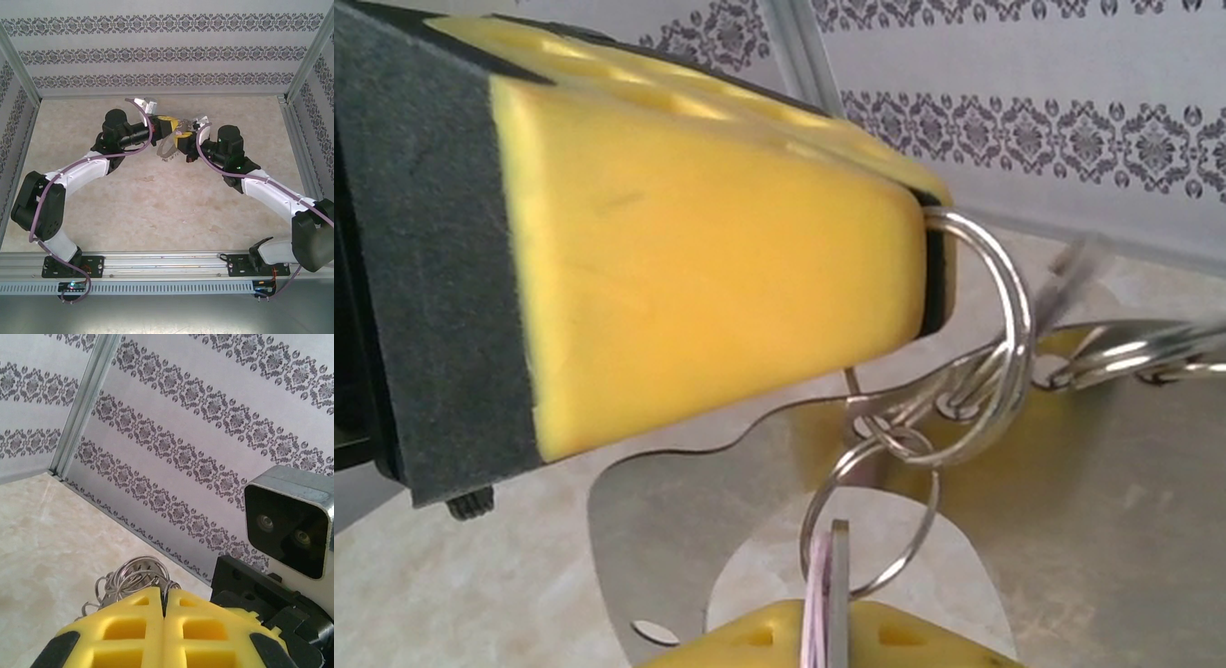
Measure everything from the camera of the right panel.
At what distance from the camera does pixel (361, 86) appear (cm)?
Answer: 7.8
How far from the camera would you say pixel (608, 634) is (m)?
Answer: 0.428
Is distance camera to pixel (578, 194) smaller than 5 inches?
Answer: Yes.
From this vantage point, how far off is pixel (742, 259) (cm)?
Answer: 6.4
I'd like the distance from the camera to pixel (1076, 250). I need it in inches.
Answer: 22.0
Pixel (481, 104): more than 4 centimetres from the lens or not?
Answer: Yes.
